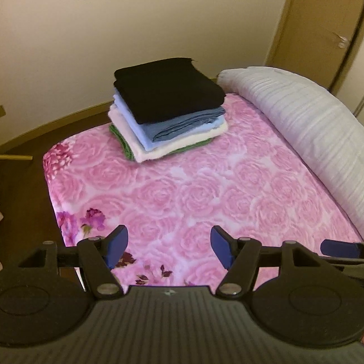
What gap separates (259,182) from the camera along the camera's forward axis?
2.042 feet

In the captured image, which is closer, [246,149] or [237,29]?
[246,149]

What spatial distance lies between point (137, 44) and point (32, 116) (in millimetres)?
949

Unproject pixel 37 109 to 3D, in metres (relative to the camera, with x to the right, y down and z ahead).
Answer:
(-1.051, -0.531, 1.192)

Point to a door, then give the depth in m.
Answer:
(321, 42), 1.301 m

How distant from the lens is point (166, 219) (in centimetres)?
51.4

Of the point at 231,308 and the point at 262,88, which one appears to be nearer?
the point at 231,308

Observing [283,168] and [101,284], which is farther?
[283,168]

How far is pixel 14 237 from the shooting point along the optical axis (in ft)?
2.934

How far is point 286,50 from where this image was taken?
1746mm

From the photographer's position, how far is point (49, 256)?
7.2cm

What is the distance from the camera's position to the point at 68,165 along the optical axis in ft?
1.821

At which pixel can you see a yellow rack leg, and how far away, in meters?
[5,157], 1.024 meters

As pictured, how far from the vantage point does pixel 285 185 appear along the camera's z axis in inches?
24.95

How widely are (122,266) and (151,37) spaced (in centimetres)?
154.4

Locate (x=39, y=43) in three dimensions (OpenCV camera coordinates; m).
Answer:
(-0.861, -0.863, 0.839)

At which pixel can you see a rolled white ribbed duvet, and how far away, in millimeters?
(313, 134), 672 millimeters

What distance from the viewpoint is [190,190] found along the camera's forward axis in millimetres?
574

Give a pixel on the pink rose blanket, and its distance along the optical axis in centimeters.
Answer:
(201, 196), 56.8 centimeters

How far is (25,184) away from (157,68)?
114.9 centimetres

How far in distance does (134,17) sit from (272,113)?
3.750 ft
